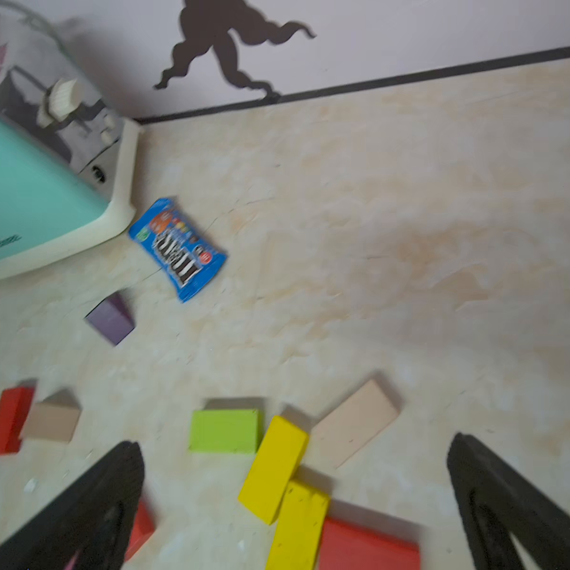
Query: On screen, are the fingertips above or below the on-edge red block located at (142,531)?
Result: Above.
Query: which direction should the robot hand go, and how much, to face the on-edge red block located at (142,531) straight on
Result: Left: 11.9 cm, down: 19.0 cm.
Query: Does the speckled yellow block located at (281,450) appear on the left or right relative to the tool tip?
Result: Left.
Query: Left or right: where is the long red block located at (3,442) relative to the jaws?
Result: Left.
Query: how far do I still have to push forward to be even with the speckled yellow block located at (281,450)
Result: 9.7 cm.
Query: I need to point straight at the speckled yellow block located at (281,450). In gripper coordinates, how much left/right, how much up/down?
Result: Left: 1.1 cm, down: 13.0 cm.
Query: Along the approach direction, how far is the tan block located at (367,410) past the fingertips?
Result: 10.7 cm.
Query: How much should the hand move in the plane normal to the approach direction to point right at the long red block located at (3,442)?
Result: Left: 28.9 cm, down: 19.2 cm.
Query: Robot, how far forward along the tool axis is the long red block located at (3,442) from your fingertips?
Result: 14.8 cm.
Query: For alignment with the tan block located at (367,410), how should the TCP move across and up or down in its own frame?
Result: Right: 5.2 cm, down: 10.1 cm.
